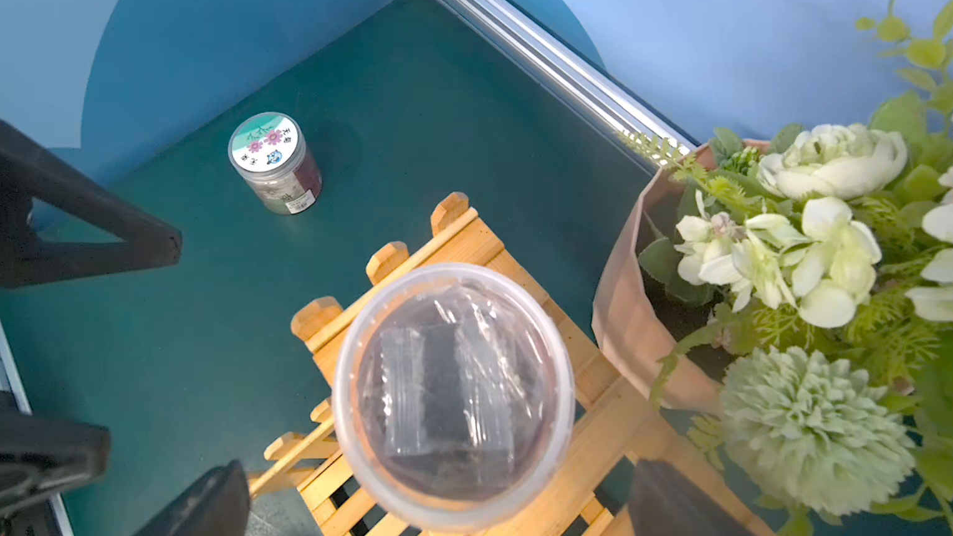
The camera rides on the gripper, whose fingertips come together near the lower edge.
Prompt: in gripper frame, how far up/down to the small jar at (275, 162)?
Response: 3.5 cm down

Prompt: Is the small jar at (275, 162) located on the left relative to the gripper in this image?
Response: yes

